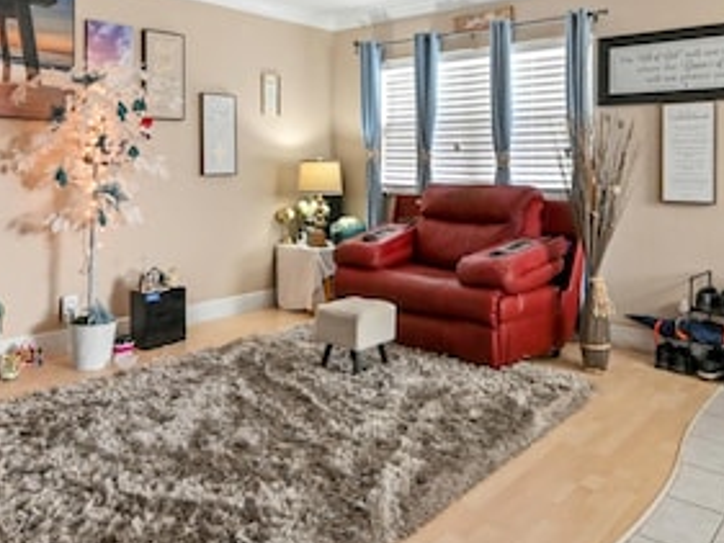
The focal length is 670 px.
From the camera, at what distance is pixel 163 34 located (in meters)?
4.63

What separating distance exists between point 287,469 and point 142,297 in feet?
7.11

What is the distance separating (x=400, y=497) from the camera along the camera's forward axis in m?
2.55

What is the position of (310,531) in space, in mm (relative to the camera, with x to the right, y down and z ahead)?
(-166, 816, 2343)

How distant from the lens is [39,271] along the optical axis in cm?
425

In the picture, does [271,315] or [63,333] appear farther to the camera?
[271,315]

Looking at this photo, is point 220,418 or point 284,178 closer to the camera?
point 220,418

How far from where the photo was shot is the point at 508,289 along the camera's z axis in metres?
3.93

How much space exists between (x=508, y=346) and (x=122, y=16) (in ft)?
11.0

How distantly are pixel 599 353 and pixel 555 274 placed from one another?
56cm

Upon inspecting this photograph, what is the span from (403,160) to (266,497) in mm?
3700

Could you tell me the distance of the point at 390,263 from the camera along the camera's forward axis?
4.76 m

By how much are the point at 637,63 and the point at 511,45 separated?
3.14ft

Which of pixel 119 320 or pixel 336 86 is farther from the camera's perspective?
pixel 336 86

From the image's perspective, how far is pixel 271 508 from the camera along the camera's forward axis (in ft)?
8.06

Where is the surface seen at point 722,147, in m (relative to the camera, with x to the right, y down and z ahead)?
(2.21, -0.78, 4.00)

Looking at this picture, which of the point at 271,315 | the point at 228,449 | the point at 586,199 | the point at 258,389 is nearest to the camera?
the point at 228,449

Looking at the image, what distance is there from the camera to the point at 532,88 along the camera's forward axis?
15.8 ft

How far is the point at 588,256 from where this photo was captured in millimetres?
4352

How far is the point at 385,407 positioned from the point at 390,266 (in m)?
1.58

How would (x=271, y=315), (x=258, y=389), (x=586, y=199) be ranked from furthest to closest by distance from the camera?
(x=271, y=315), (x=586, y=199), (x=258, y=389)

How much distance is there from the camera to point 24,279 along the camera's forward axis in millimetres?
4181

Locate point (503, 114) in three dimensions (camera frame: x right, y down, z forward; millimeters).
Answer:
(1061, -1196, 4857)
